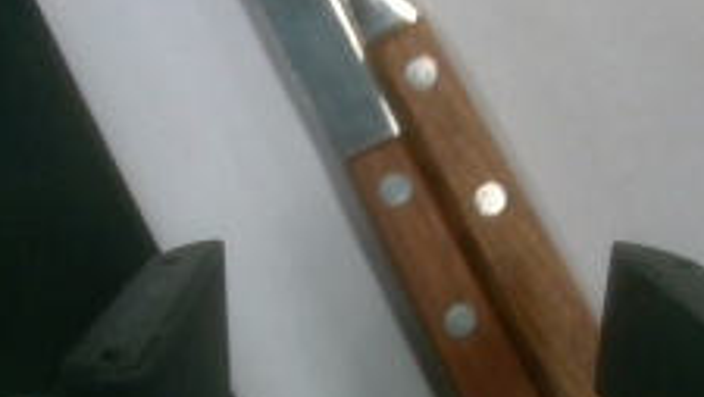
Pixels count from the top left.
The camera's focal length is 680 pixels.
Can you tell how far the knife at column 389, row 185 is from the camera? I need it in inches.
Approximately 5.5 inches
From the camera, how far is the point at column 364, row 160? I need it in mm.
Approximately 141 millimeters
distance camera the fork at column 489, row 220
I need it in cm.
Approximately 13.4 centimeters
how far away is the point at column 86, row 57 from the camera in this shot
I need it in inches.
Approximately 5.7 inches
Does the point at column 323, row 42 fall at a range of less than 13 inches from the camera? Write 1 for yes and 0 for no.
1
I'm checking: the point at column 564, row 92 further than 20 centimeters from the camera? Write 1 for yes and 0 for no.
0
